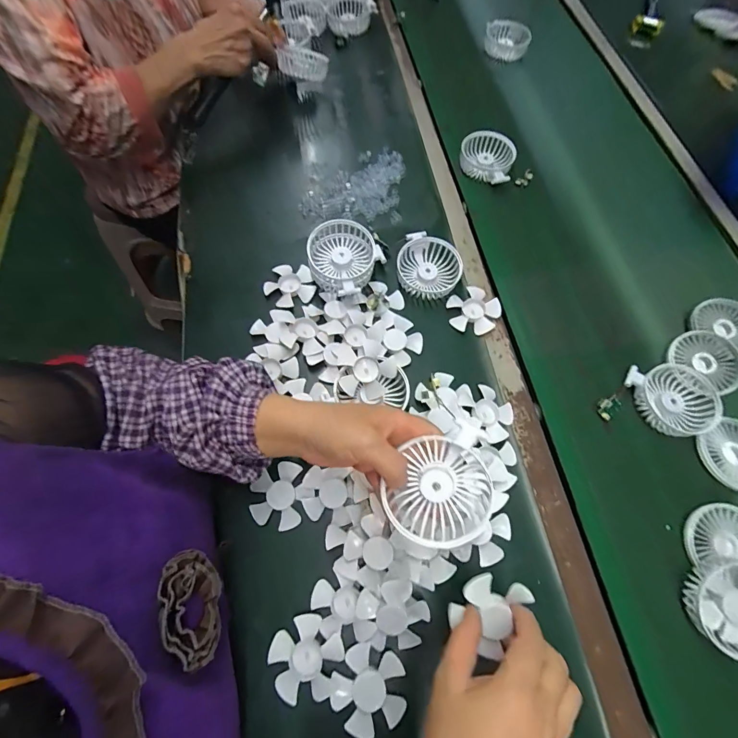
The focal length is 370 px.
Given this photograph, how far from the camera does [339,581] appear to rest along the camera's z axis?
38.5cm

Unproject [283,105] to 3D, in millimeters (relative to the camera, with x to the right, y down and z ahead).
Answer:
(-167, -512, 727)

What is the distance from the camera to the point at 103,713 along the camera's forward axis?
18.3 centimetres

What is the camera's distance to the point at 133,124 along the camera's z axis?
565 millimetres

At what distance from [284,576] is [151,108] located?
2.255ft

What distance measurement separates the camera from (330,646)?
36.6 cm

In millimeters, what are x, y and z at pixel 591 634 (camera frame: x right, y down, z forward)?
(221, 264, 371)

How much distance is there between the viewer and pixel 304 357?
0.483 m

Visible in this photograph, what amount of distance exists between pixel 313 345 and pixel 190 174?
0.411 metres

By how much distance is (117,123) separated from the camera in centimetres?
55.5

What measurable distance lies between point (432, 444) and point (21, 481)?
27.1cm

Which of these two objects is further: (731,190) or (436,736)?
(731,190)

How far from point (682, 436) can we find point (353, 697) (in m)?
0.472

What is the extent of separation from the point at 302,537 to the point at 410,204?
1.659 feet

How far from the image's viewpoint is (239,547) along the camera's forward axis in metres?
0.400

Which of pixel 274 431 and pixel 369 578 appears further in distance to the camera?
pixel 369 578

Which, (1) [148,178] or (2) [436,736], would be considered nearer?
(2) [436,736]

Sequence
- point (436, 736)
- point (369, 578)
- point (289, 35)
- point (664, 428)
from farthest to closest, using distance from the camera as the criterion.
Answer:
1. point (289, 35)
2. point (664, 428)
3. point (369, 578)
4. point (436, 736)

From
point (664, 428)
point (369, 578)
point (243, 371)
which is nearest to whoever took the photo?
point (243, 371)

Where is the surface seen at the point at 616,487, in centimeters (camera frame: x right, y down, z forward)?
(32.8, 15.7, 49.5)

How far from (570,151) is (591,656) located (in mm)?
840

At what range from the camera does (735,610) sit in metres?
0.378

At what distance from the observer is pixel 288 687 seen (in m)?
0.353
